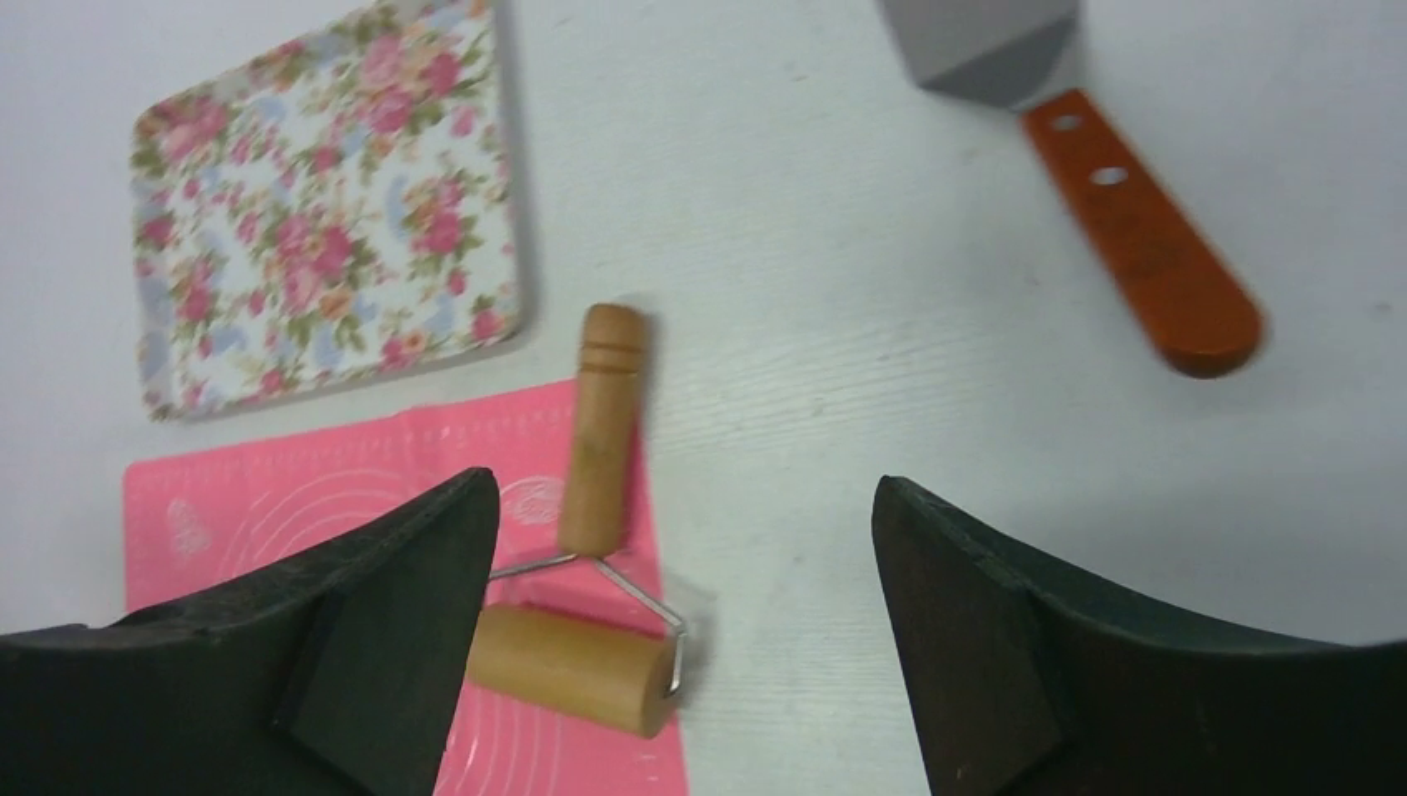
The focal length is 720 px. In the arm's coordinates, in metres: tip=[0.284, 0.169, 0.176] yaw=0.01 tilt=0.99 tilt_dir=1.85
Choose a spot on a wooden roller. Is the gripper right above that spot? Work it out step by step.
Wooden roller: at (569, 664)
Where the gripper would land: (843, 463)
Offset right in the image ≈ -0.111 m
Offset up in the image ≈ -0.087 m
Image right, in the arm's axes = (cos(yaw), sin(yaw)) = (cos(0.01), sin(0.01)) = (1.000, 0.010)
Image up, in the arm's axes = (-sin(yaw), cos(yaw)) = (-0.010, 1.000)
Move = offset right × image right + offset up × image up = -0.111 × (1.000, 0.010) + (-0.087) × (-0.010, 1.000) = (-0.110, -0.088) m
Target = tip + move = (0.284, 0.169) + (-0.110, -0.088) = (0.174, 0.081) m
Length of the move = √((-0.110)² + (-0.088)²) = 0.141 m
Lined up (within 0.02 m)? 0.141 ≥ 0.02, so no
